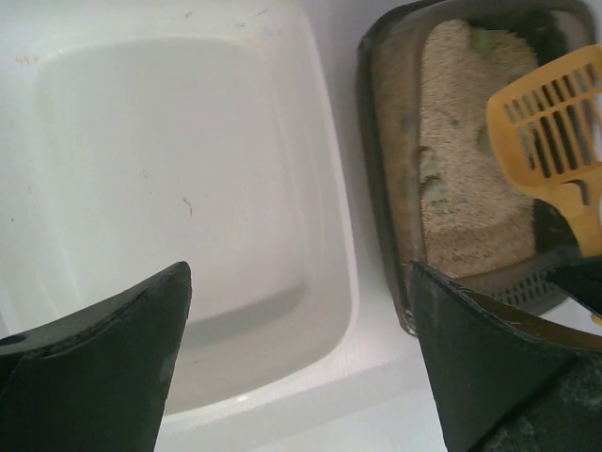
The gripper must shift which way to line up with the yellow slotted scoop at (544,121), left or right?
I'm going with right.

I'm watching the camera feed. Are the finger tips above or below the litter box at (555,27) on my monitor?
The finger tips appear below the litter box at (555,27) in the shot.

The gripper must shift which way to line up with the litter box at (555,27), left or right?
I'm going with right.

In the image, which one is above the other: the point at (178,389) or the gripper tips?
In the image, the gripper tips are above the point at (178,389).

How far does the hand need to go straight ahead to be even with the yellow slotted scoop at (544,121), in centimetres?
Roughly 20.6 centimetres ahead of the tips.

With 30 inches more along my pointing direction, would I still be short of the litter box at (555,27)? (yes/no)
No.

